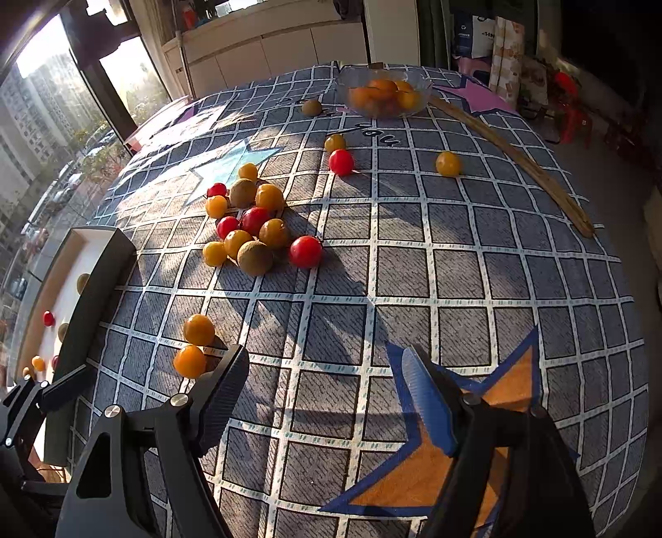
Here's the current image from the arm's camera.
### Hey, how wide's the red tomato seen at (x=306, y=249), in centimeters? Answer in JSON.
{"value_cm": 2.1}

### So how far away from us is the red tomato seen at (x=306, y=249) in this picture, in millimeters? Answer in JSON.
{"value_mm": 161}

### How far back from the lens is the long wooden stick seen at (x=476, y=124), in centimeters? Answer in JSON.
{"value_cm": 23.1}

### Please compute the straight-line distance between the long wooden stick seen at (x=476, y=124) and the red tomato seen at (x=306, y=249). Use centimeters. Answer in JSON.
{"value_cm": 27.8}

